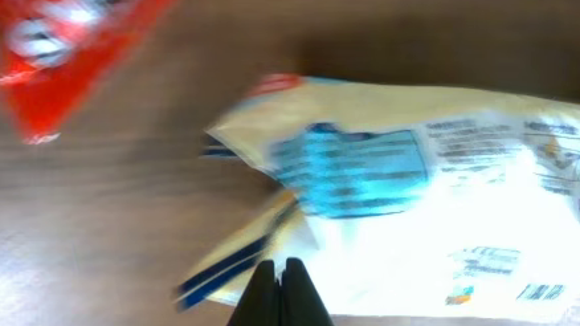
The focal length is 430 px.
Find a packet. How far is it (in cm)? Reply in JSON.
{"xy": [466, 188], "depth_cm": 16.7}
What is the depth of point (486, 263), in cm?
19.0
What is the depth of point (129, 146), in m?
0.215
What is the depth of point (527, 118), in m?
0.175
